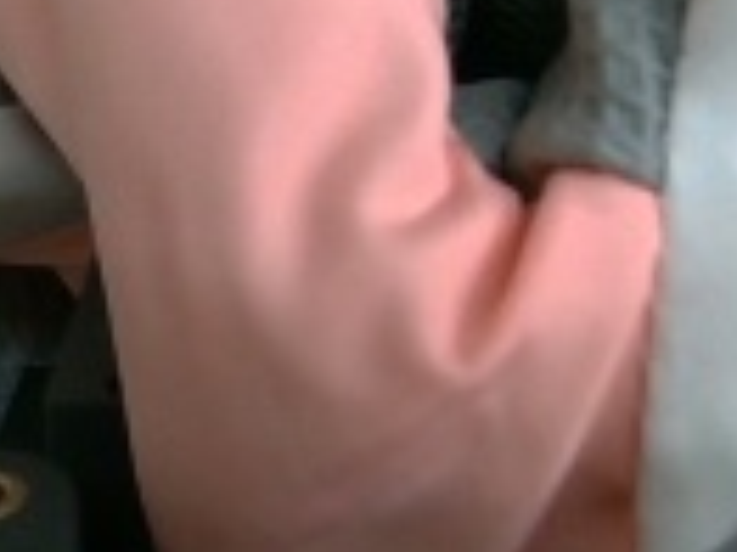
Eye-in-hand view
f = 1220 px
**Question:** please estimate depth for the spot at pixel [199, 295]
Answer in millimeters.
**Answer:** about 67 millimeters

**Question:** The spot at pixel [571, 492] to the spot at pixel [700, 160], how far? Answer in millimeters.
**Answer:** about 20 millimeters

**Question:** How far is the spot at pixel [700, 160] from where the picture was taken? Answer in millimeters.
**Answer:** about 69 millimeters

